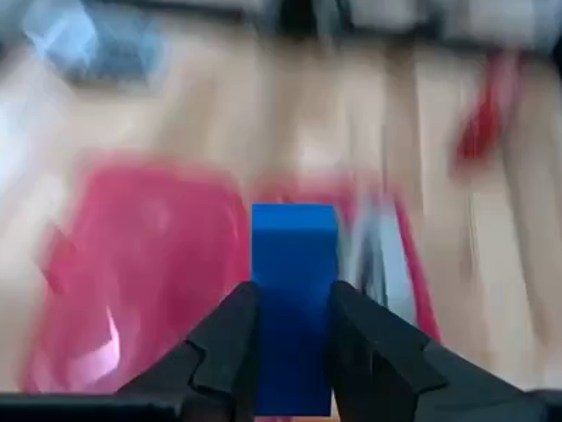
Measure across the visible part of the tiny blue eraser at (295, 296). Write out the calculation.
Real span ≈ 4.5 cm
Opposite edges: (295, 204), (295, 415)
Span in the image = 415 − 204 = 211 px
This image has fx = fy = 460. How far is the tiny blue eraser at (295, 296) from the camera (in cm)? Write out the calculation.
Distance from the camera = focal length × real span / span in the image = 460 × 4.5 / 211 = 9.8 cm
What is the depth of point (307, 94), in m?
0.568
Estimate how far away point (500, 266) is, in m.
0.419
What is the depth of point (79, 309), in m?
0.373
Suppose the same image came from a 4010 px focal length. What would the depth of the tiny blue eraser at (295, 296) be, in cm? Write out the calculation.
Distance from the camera = focal length × real span / span in the image = 4010 × 4.5 / 211 = 85.5 cm
